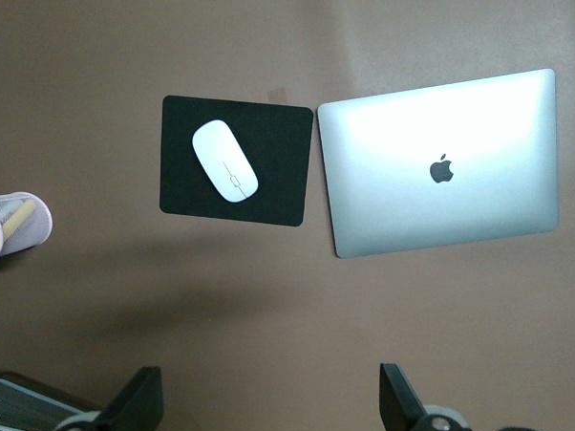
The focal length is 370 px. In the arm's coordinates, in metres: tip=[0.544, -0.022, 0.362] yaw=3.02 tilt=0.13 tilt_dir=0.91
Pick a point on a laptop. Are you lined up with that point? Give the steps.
Laptop: pixel (447, 164)
Going straight down, the gripper lands at: (306, 225)
Error right in the image ≈ 0.189 m
Error up in the image ≈ 0.080 m
Image right, in the arm's axes = (cos(yaw), sin(yaw)) = (cos(3.02), sin(3.02)) = (-0.993, 0.121)
Image up, in the arm's axes = (-sin(yaw), cos(yaw)) = (-0.121, -0.993)
Move = error right * image right + error up * image up = 0.189 * (-0.993, 0.121) + 0.080 * (-0.121, -0.993) = (-0.197, -0.057) m
Goal = tip + move = (0.544, -0.022) + (-0.197, -0.057) = (0.347, -0.079) m
Distance to move = sqrt((-0.197)^2 + (-0.057)^2) = 0.205 m
Lined up (within 0.02 m)? 0.205 >= 0.02, so no
